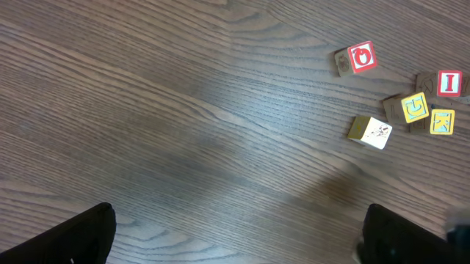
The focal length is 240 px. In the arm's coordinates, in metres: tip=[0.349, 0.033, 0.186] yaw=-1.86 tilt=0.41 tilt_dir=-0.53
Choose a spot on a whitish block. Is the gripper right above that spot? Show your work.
Whitish block: at (371, 132)
Going straight down, the gripper lands at: (217, 151)
Offset right in the image ≈ 0.174 m
Offset up in the image ≈ 0.026 m
Image right, in the arm's axes = (cos(yaw), sin(yaw)) = (cos(-1.86), sin(-1.86)) = (-0.285, -0.958)
Image up, in the arm's axes = (-sin(yaw), cos(yaw)) = (0.958, -0.285)
Move = offset right × image right + offset up × image up = 0.174 × (-0.285, -0.958) + 0.026 × (0.958, -0.285) = (-0.025, -0.174) m
New position = tip + move = (0.349, 0.033) + (-0.025, -0.174) = (0.324, -0.141) m
Distance to move = √((-0.025)² + (-0.174)²) = 0.176 m
Lined up (within 0.02 m)? 0.176 ≥ 0.02, so no
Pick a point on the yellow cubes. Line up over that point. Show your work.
Yellow cubes: at (415, 108)
Going straight down, the gripper lands at: (217, 151)
Offset right in the image ≈ 0.228 m
Offset up in the image ≈ 0.054 m
Image right, in the arm's axes = (cos(yaw), sin(yaw)) = (cos(-1.86), sin(-1.86)) = (-0.285, -0.958)
Image up, in the arm's axes = (-sin(yaw), cos(yaw)) = (0.958, -0.285)
Move = offset right × image right + offset up × image up = 0.228 × (-0.285, -0.958) + 0.054 × (0.958, -0.285) = (-0.013, -0.234) m
New position = tip + move = (0.349, 0.033) + (-0.013, -0.234) = (0.336, -0.201) m
Distance to move = √((-0.013)² + (-0.234)²) = 0.234 m
Lined up already (within 0.02 m)? 0.234 ≥ 0.02, so no
